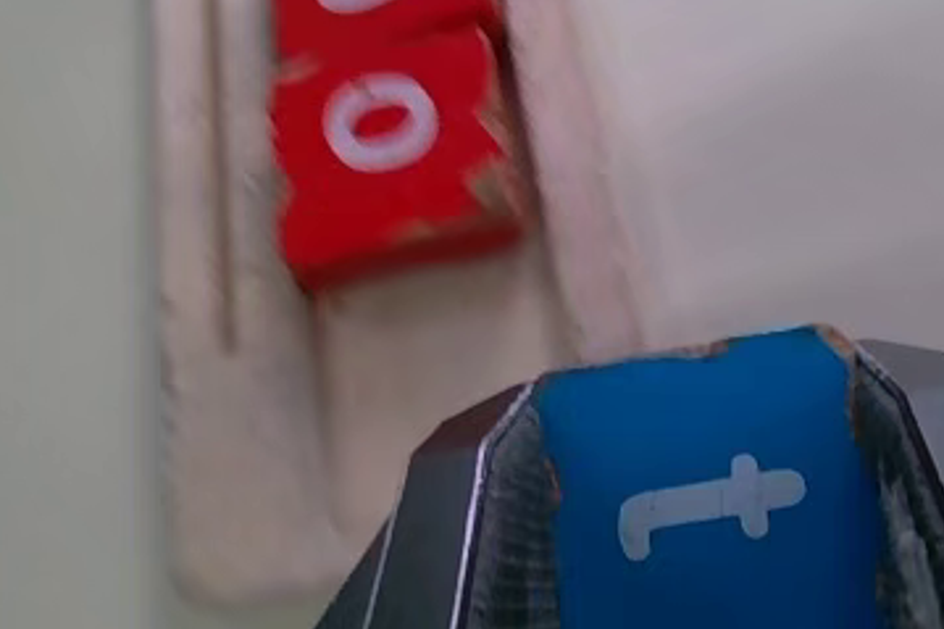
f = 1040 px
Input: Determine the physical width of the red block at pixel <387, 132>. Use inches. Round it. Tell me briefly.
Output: To fit around the red block at pixel <387, 132>, the fingers should spread 1in.
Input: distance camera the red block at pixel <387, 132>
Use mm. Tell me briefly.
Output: The red block at pixel <387, 132> appears at a camera distance of 134mm.
